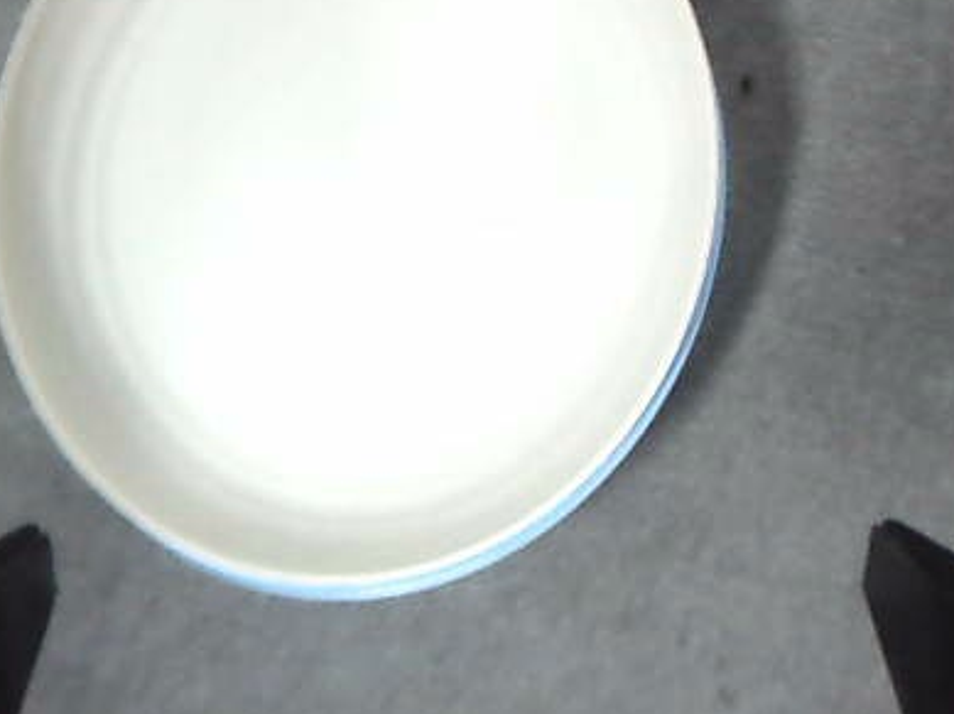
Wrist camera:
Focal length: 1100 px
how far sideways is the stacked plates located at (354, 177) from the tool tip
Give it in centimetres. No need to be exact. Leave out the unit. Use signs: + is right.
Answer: -3
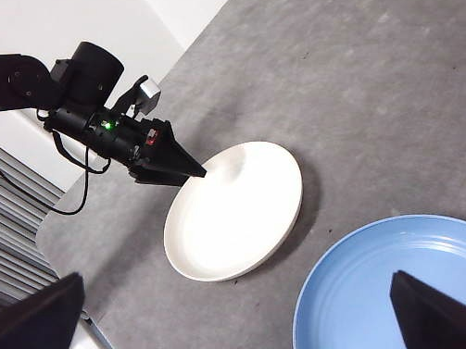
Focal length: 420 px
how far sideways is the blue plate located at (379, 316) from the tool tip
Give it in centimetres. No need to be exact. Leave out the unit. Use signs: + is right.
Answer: 12
